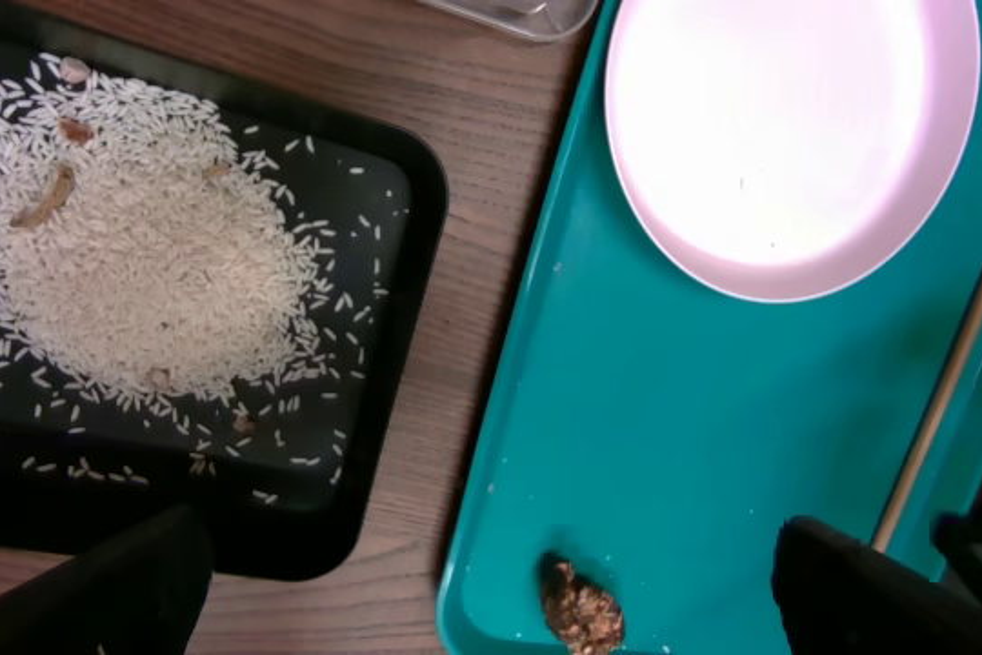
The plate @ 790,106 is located 27.1 cm from the end effector's fingertips.
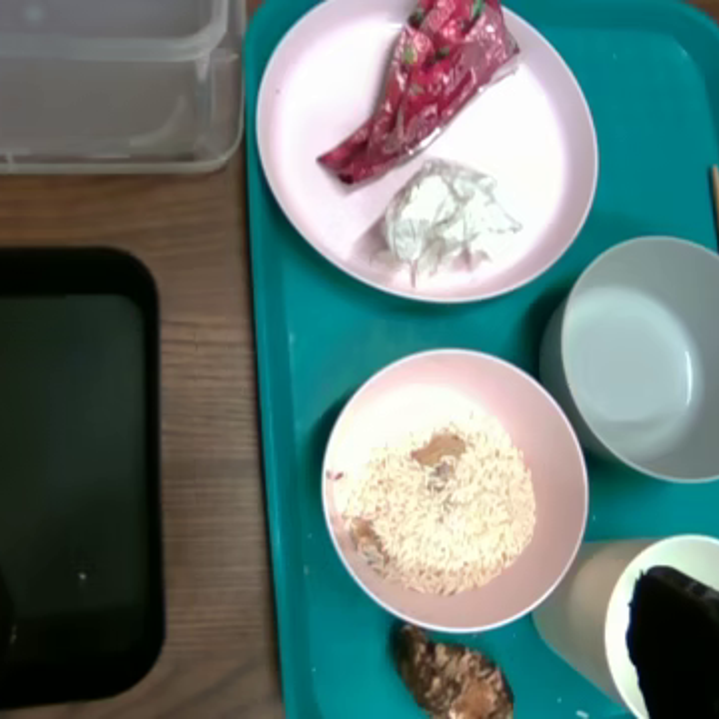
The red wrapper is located 32.3 cm from the end effector's fingertips.
